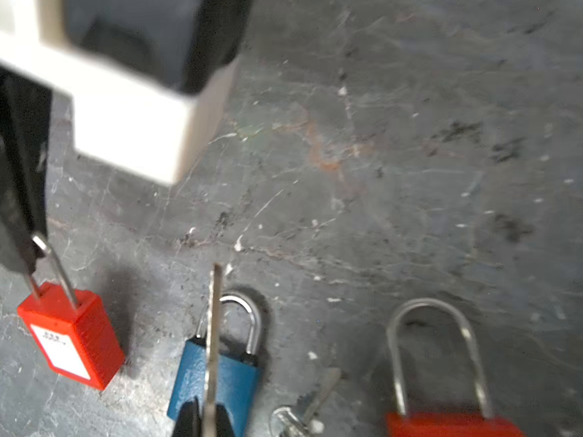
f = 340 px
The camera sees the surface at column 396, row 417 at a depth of 14.6cm.
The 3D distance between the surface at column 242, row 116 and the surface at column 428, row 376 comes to 14.8cm.
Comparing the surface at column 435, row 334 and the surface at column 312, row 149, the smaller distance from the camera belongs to the surface at column 435, row 334.
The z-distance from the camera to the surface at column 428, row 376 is 15.7cm.
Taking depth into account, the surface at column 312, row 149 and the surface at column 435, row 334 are 9.6cm apart.
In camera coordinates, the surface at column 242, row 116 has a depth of 19.6cm.
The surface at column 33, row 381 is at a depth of 17.0cm.
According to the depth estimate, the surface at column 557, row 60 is 18.5cm from the camera.
